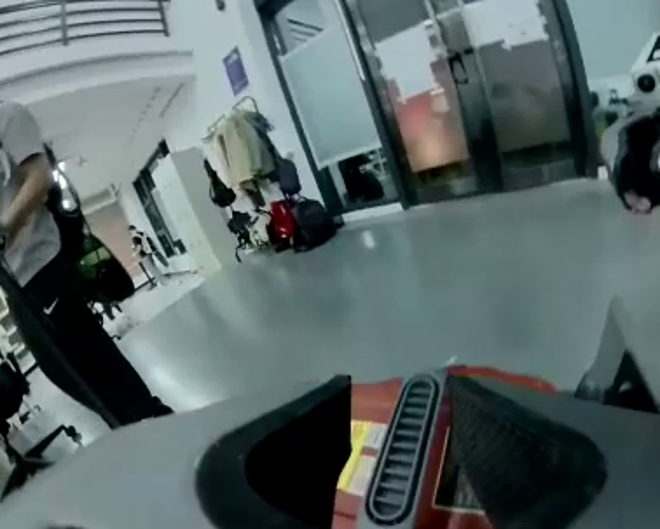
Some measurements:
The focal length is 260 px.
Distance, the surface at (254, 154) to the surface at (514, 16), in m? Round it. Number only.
2.48
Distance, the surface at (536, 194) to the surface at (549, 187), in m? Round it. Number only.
0.19
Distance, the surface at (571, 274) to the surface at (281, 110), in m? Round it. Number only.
2.93
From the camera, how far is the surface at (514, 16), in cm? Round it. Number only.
113
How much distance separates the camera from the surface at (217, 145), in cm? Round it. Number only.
258
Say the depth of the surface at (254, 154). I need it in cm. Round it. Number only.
237
